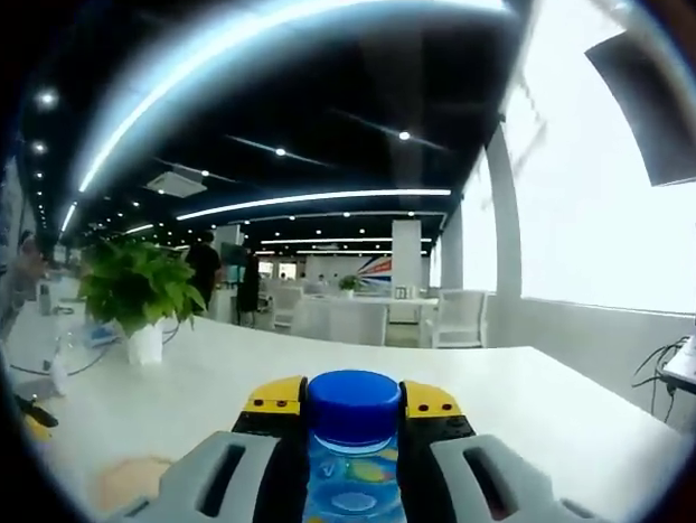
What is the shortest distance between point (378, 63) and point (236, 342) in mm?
2417

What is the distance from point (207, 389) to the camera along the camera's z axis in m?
0.396

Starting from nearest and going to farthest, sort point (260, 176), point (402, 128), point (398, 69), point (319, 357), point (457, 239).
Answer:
point (319, 357)
point (398, 69)
point (402, 128)
point (260, 176)
point (457, 239)

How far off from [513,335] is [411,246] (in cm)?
342.9

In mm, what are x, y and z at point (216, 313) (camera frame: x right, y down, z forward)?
(-2188, 844, 3431)

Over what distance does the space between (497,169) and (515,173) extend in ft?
1.703

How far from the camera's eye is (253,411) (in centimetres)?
6.9

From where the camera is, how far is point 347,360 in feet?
2.333

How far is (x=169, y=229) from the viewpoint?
4440 mm

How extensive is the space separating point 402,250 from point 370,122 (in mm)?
2923

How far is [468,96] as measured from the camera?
1.868 m

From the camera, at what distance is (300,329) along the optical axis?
107.7cm

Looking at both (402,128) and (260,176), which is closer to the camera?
(402,128)

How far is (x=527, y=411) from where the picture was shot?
0.283m

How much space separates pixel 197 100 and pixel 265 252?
3478 millimetres

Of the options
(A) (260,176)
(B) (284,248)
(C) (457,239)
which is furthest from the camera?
(B) (284,248)

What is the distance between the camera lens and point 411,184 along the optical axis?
371.3 cm

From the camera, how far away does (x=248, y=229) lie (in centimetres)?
496.6

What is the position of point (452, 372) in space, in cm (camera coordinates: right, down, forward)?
(29.1, 30.9, 56.2)

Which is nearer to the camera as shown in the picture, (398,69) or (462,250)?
(398,69)

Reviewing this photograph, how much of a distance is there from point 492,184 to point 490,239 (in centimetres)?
66.5

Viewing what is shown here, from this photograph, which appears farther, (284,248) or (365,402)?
(284,248)

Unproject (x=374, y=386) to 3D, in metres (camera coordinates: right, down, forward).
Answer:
(0.011, 0.053, 0.090)
